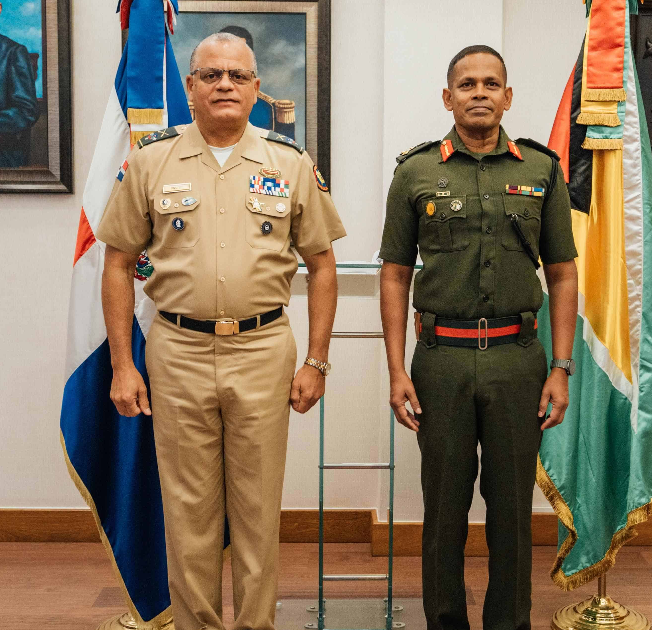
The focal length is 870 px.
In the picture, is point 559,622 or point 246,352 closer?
point 246,352

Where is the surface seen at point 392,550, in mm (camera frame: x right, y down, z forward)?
(234, 817, 3065)

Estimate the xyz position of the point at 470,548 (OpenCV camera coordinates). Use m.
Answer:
(0.56, 0.91, 3.43)

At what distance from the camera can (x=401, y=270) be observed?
2316 millimetres

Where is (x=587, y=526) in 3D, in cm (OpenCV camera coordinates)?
(82, 66, 272)

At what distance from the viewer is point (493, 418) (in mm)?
2206

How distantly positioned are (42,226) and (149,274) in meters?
1.08

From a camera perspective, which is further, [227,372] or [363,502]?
[363,502]

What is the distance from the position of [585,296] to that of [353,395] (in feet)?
3.63

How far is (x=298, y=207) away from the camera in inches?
90.9

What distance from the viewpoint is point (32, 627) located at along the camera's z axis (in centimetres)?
287

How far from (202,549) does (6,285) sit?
1.66 m

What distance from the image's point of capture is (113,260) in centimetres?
231

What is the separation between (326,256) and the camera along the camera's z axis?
7.75 feet

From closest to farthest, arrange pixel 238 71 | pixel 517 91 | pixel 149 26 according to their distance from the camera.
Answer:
pixel 238 71
pixel 149 26
pixel 517 91

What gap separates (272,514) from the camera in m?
2.34

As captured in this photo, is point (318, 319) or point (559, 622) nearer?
point (318, 319)

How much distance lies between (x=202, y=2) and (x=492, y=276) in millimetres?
1801

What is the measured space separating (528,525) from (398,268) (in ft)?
2.47

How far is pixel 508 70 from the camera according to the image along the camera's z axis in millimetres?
3387

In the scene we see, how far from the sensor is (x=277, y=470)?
233 cm

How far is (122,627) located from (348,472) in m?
1.10

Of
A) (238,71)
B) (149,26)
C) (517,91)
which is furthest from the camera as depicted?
(517,91)
